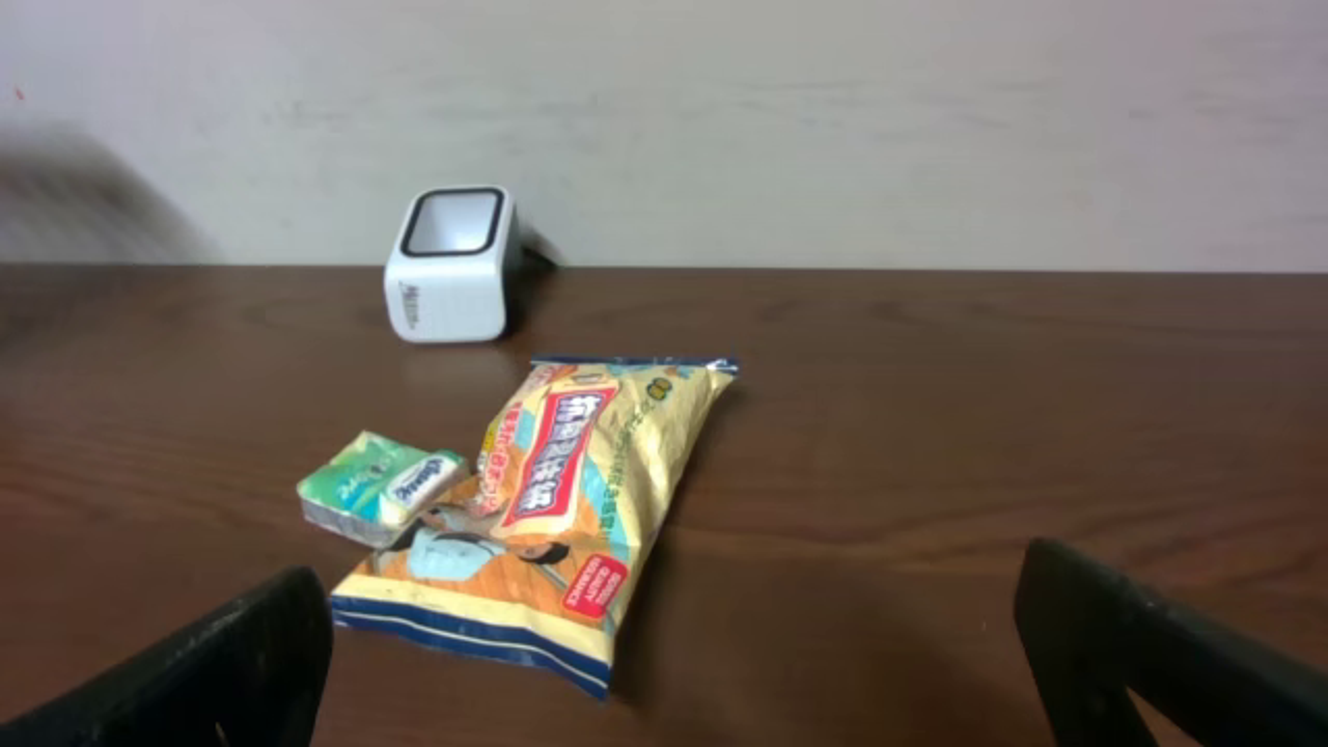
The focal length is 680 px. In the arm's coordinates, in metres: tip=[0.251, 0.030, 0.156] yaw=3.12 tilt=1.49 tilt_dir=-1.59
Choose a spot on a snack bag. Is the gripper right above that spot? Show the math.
Snack bag: at (501, 584)
Where the gripper would land: below the picture
Offset right in the picture ≈ -0.066 m
Offset up in the picture ≈ 0.116 m
Picture right, in the arm's axes = (cos(yaw), sin(yaw)) = (cos(3.12), sin(3.12)) = (-1.000, 0.022)
Picture up, in the arm's axes = (-sin(yaw), cos(yaw)) = (-0.022, -1.000)
Move = offset right × picture right + offset up × picture up = -0.066 × (-1.000, 0.022) + 0.116 × (-0.022, -1.000) = (0.063, -0.117) m
Target = tip + move = (0.251, 0.030) + (0.063, -0.117) = (0.314, -0.087) m
Length of the move = √(0.063² + (-0.117)²) = 0.133 m
Lined up (within 0.02 m)? 0.133 ≥ 0.02, so no
